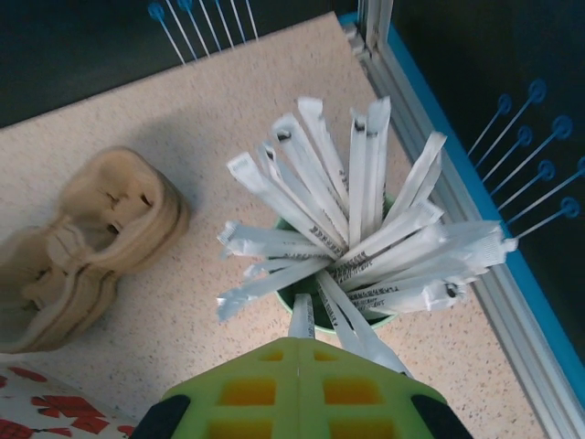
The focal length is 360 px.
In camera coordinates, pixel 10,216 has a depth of 462 mm.
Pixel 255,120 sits 466 mm from the camera.
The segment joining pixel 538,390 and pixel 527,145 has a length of 232 mm.
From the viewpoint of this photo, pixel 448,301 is 162 mm away.
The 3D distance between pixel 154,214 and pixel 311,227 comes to 158 mm.
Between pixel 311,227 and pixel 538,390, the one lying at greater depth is pixel 538,390.
